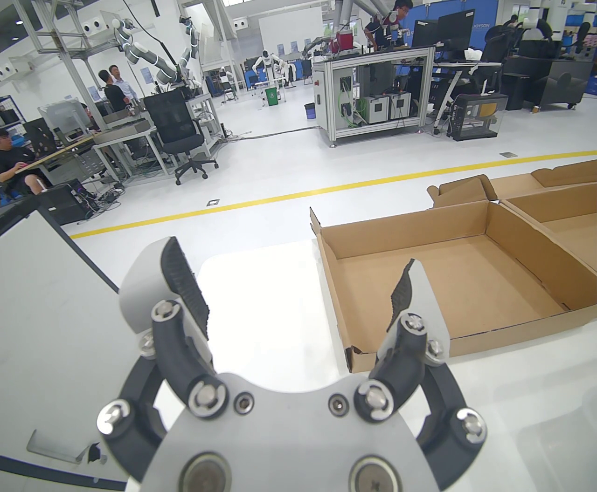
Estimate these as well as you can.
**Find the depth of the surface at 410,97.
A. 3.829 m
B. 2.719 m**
B.

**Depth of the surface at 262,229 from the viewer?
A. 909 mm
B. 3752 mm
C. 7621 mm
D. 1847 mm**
D.

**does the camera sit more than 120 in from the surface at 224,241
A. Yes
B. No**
B.

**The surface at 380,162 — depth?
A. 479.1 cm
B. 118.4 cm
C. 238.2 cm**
C.

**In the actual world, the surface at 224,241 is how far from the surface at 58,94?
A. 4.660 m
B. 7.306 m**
A.

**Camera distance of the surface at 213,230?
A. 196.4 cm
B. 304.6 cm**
A.

